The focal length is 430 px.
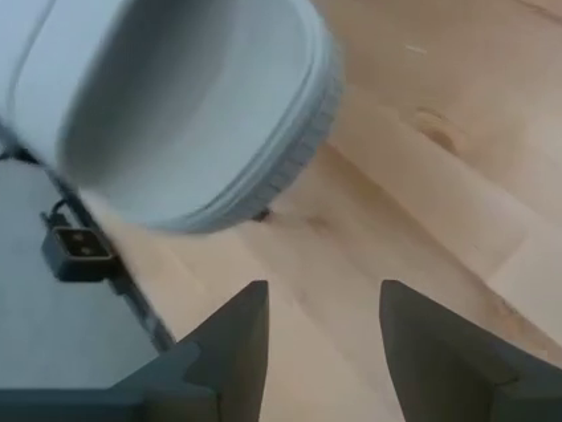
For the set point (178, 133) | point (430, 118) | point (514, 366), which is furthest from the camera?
point (430, 118)

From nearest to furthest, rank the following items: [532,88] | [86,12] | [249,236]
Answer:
[86,12] < [532,88] < [249,236]

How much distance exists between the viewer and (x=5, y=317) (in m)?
2.111

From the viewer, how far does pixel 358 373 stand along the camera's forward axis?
0.867 feet

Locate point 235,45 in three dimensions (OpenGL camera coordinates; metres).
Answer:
(-0.015, 0.055, -0.145)

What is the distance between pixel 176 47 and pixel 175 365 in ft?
0.380

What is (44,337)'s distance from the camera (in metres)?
1.914

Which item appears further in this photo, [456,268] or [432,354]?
[456,268]

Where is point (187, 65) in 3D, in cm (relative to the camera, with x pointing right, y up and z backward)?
(-3.2, 5.0, -14.9)

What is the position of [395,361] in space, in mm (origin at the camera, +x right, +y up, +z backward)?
(25, -33, -93)

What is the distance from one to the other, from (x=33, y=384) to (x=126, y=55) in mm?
2208

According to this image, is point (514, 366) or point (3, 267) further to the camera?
point (3, 267)

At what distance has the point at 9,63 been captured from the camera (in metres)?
0.147

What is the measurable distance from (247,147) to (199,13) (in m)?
0.046

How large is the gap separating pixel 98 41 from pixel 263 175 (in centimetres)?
6.6

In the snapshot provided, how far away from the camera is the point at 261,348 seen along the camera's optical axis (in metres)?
0.090

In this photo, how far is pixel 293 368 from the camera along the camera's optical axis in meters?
0.289

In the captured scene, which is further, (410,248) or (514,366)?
(410,248)

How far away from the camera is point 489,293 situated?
232mm

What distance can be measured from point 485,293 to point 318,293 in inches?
4.10

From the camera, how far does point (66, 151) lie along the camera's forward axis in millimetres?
153

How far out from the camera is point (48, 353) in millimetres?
1877

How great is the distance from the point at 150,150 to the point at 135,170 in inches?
0.40
